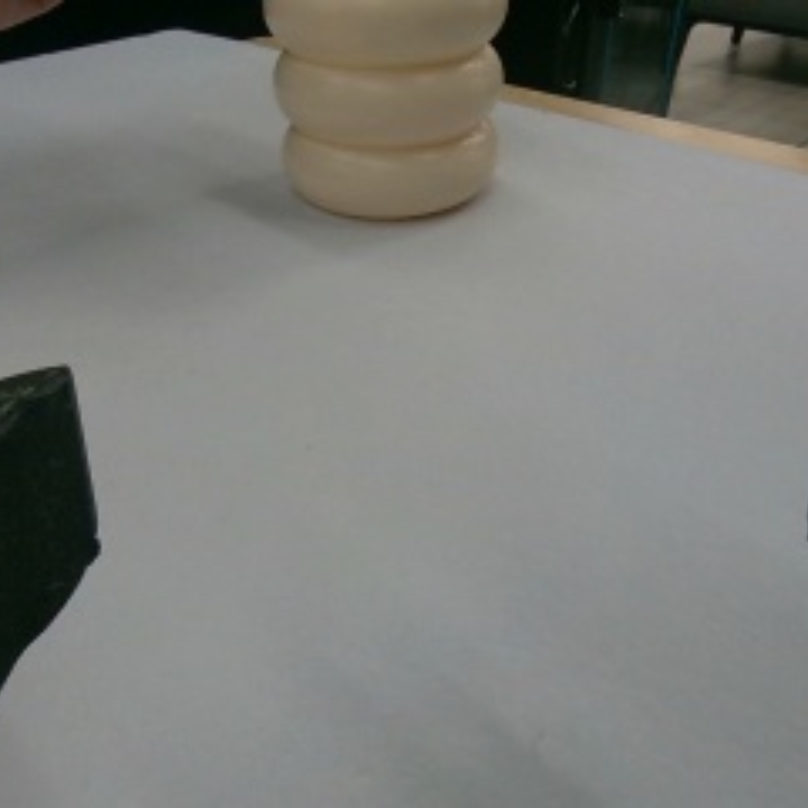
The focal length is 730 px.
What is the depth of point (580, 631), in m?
0.161
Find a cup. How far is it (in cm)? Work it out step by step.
Location: (385, 102)
Edge pixels: (281, 111), (493, 111)
Span in pixels = 493 - 281 = 212 px
Actual span ~ 9.2 cm
Depth = focal length * actual span / span in pixels = 730 * 9.2 / 212 = 31.7 cm
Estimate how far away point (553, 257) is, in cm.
30.1
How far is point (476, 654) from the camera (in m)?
0.157
